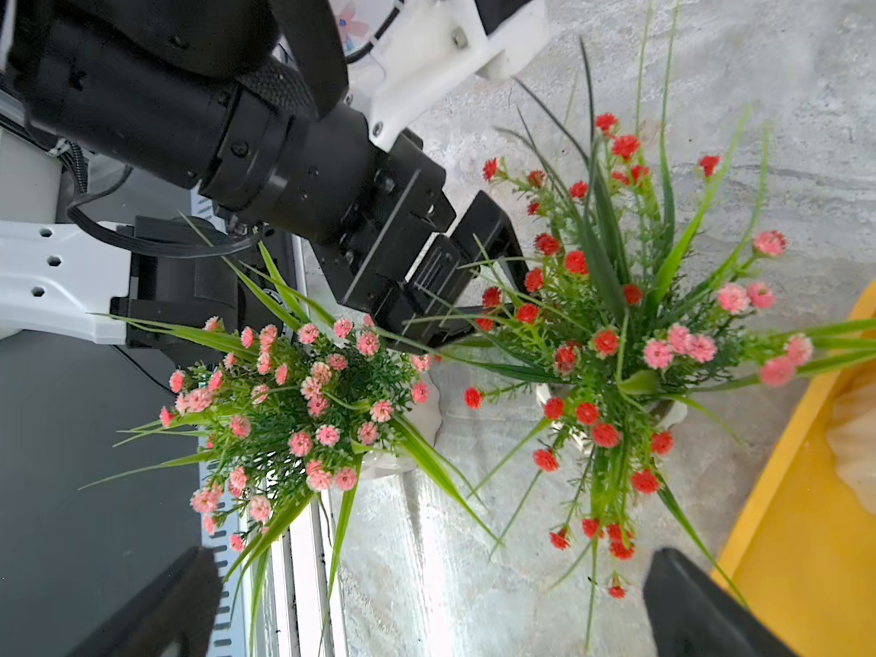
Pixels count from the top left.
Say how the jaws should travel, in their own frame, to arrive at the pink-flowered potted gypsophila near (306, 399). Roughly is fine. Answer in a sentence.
Move 6 cm to the left, 4 cm down and 11 cm forward.
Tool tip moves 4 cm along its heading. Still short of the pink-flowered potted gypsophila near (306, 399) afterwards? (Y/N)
Y
